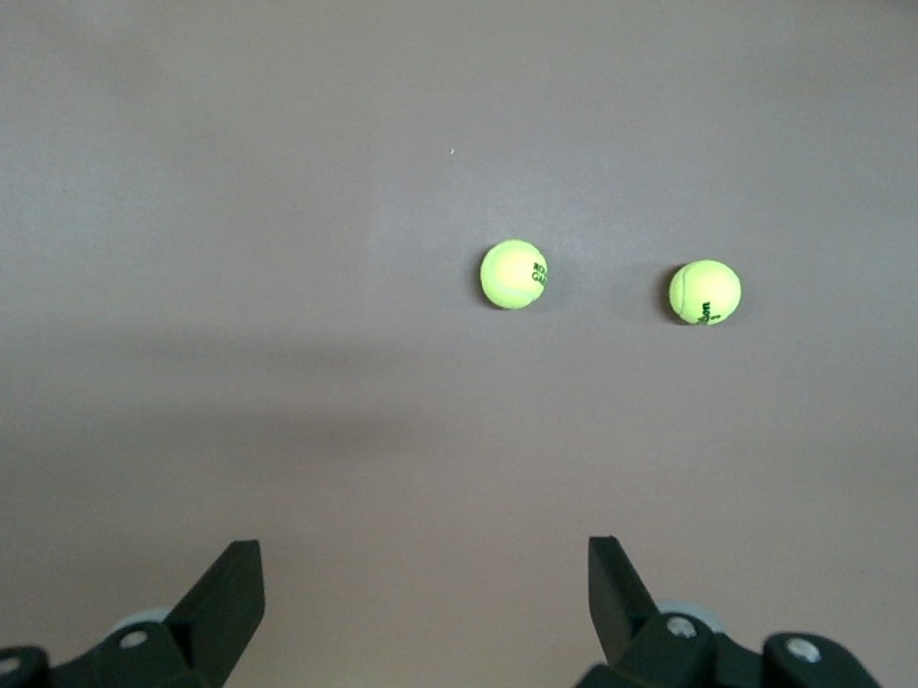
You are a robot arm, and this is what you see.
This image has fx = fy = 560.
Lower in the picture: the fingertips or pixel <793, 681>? Pixel <793, 681>
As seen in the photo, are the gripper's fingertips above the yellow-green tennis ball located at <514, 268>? No
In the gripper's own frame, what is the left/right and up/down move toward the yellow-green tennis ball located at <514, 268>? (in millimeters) Right: 64 mm; up: 91 mm
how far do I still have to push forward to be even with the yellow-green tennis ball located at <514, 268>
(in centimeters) Approx. 38.5 cm
